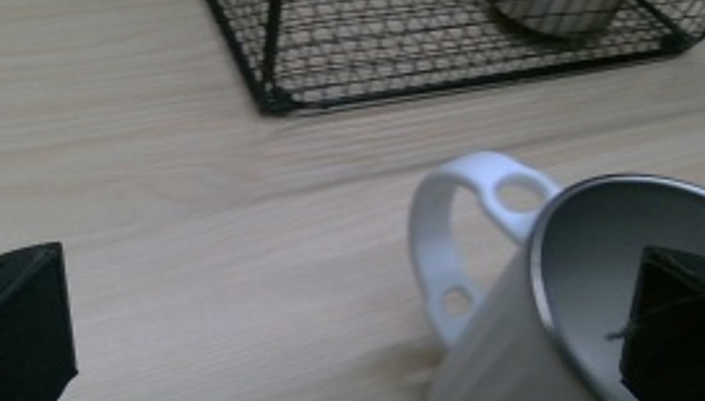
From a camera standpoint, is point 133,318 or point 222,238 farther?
point 222,238

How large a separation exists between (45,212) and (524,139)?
0.26 metres

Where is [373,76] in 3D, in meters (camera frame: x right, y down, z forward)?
(0.011, -0.074, 0.347)

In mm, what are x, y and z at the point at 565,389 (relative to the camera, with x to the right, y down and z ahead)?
(48, 43, 130)

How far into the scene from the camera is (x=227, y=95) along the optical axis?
31.6 cm

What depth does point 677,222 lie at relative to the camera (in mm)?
176

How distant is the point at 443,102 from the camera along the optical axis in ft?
1.13

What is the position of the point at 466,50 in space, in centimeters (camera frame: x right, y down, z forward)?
(7.3, -9.7, 38.4)

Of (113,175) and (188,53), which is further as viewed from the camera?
(188,53)

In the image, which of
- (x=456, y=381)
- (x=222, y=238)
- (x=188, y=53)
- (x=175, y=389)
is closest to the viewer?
(x=456, y=381)

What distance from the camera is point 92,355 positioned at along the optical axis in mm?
206

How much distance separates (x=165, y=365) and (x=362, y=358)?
0.257 feet

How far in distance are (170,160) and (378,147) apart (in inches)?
4.33

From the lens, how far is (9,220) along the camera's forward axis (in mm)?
236

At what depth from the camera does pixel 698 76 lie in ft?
1.36

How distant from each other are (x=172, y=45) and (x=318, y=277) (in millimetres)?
180

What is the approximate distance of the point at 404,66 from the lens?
0.36 m

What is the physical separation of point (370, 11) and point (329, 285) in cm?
22.2

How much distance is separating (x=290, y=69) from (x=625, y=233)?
0.22 meters

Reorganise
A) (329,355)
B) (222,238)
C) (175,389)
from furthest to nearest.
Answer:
(222,238) > (329,355) > (175,389)

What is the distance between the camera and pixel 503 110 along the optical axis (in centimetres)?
35.0

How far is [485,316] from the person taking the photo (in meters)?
0.17

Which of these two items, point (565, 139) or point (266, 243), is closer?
point (266, 243)
